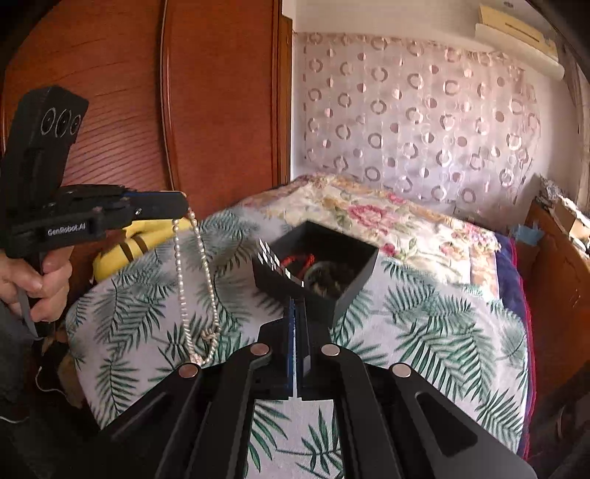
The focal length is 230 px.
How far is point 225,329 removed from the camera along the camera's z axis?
26.2cm

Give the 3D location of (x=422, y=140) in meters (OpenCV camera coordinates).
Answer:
(1.083, -0.920, 1.540)

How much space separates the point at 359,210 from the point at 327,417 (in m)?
1.118

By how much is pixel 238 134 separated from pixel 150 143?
18.84 inches

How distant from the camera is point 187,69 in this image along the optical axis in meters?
0.642

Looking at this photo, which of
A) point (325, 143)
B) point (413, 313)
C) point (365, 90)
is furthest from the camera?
point (325, 143)

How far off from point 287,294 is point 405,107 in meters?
1.966

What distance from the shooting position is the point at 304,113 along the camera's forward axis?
2004 mm

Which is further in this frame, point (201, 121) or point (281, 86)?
point (281, 86)

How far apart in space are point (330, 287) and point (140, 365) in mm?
273

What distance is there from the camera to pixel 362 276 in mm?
279

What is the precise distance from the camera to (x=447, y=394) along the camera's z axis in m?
0.171

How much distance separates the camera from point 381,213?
1150mm

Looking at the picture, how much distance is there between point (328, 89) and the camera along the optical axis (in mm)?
1735

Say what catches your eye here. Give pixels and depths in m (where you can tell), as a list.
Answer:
- palm-leaf cover (424,332): 0.247 m
- black box (354,265)
- pearl necklace (210,282)

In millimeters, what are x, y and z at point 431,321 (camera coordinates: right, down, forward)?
(187, 100, 258)

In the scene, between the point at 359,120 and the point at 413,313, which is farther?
the point at 359,120

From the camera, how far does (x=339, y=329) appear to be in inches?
10.32
